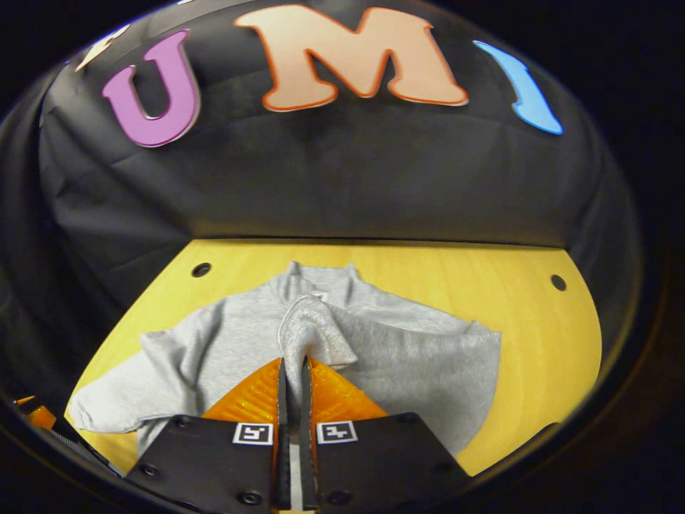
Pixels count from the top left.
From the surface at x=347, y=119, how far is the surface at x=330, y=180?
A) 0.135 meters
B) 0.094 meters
A) 0.135 meters
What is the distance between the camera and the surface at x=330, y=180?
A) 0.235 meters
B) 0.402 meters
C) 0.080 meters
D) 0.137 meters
B) 0.402 meters
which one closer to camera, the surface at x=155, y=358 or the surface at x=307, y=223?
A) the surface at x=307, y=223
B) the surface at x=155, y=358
B) the surface at x=155, y=358
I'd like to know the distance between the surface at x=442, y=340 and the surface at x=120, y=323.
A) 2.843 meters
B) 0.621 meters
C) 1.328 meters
B) 0.621 meters
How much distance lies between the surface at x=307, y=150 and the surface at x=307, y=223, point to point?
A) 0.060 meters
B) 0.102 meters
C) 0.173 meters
C) 0.173 meters
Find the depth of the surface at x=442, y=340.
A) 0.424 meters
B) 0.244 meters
B) 0.244 meters
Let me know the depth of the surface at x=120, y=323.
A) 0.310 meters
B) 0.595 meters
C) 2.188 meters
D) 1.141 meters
A) 0.310 meters
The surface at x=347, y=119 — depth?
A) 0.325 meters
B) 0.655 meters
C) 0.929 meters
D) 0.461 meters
A) 0.325 meters
